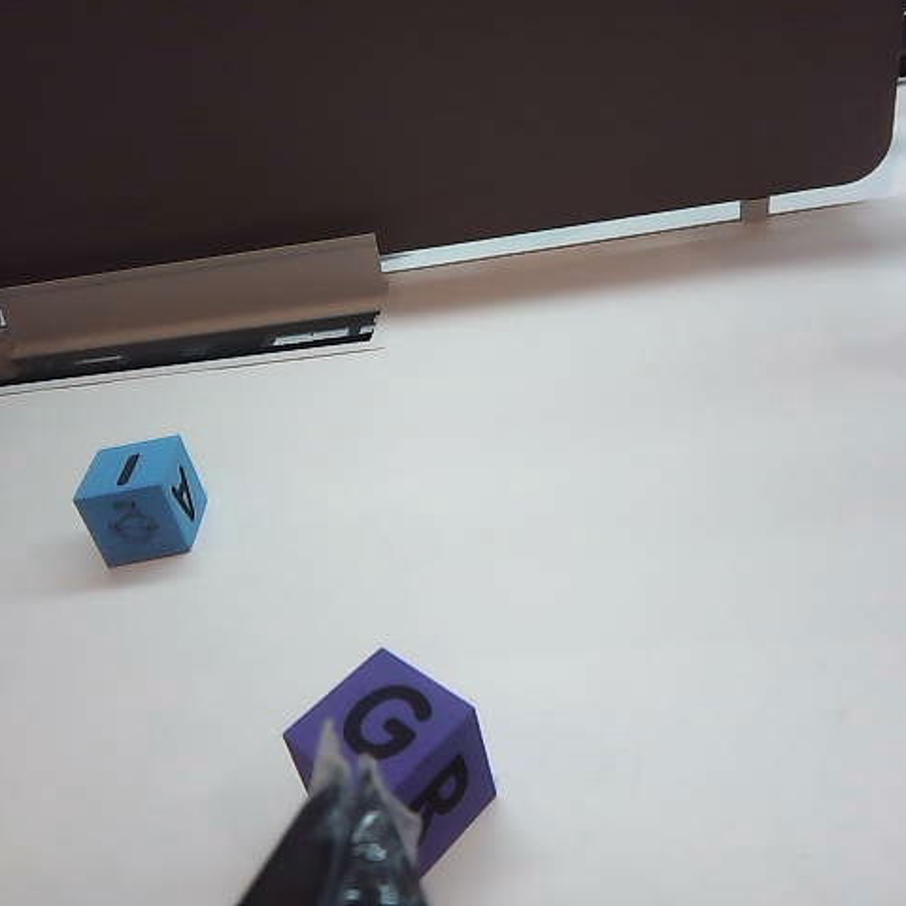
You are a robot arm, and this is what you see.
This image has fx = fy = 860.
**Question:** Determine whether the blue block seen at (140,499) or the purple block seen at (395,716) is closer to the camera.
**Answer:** The purple block.

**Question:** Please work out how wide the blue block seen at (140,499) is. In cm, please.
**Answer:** 7.1 cm.

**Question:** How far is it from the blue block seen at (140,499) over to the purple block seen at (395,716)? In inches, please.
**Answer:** 9.2 in.

